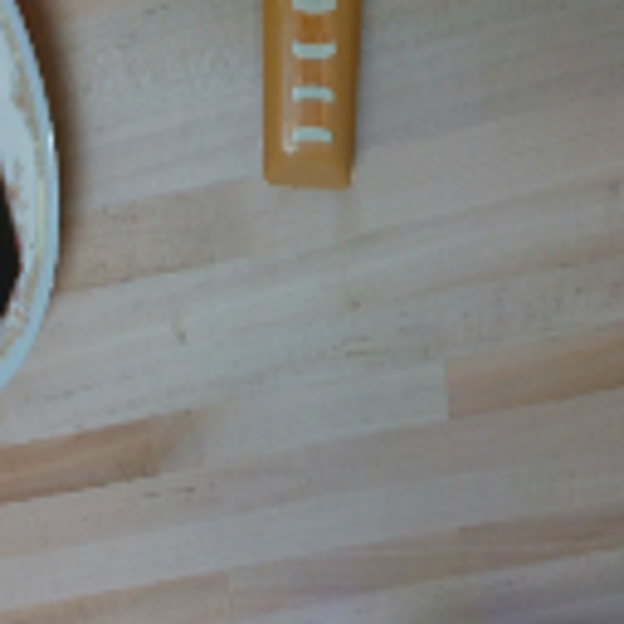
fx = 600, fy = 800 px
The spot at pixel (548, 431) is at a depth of 0.38 m.
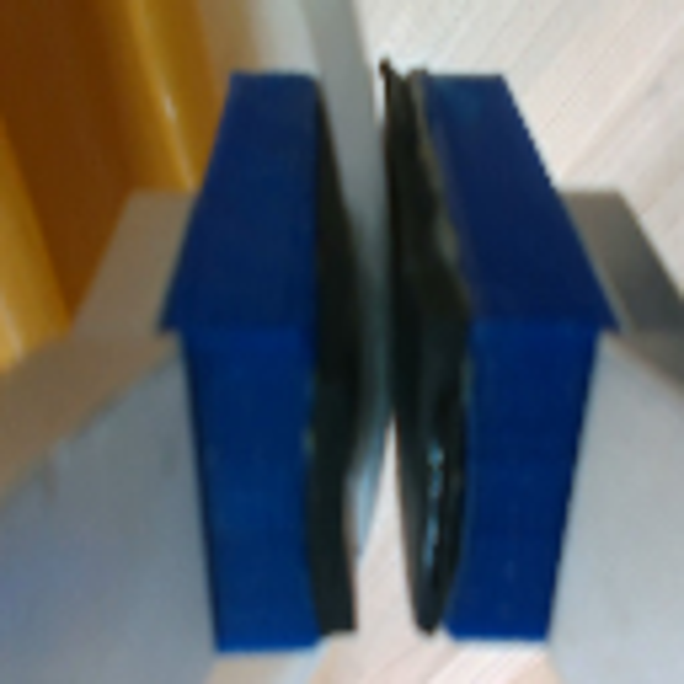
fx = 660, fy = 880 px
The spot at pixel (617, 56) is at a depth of 0.27 m.
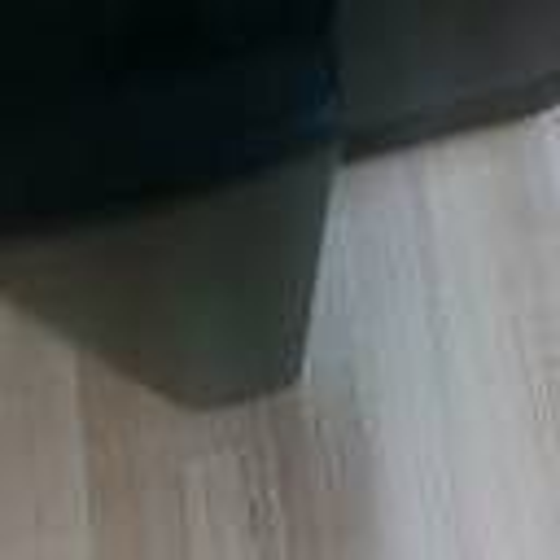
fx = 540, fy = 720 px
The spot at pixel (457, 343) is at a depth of 0.19 m.
